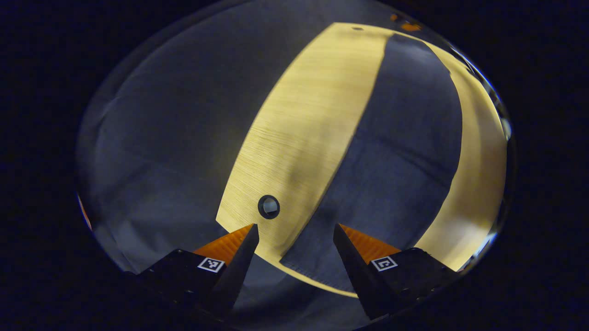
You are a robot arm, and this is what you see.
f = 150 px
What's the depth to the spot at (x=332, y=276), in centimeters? 20.5
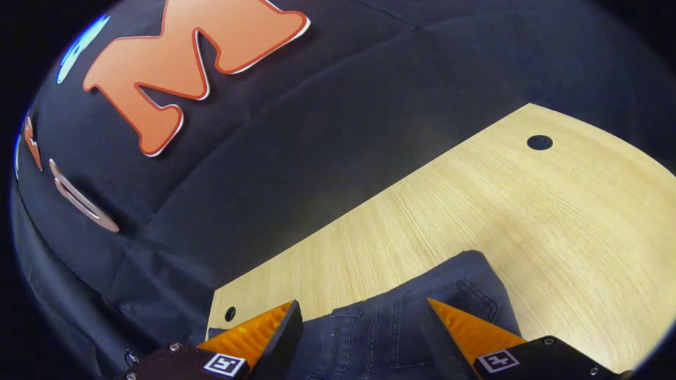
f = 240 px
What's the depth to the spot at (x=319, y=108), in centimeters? 36.0
